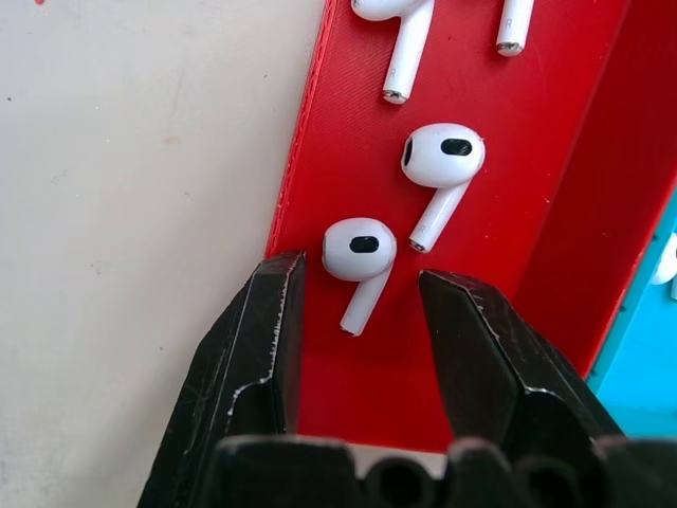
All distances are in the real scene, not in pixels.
How far does the point at (415, 23) sit from the point at (23, 161)?
90mm

What is the depth value of the point at (354, 257)?
93mm

Estimate the real-world distance between the point at (473, 253) and the point at (354, 257).
35mm

Work out how far the point at (415, 23) is from the camera's viewpoint.
86mm

Depth to the point at (473, 253), please.
108mm

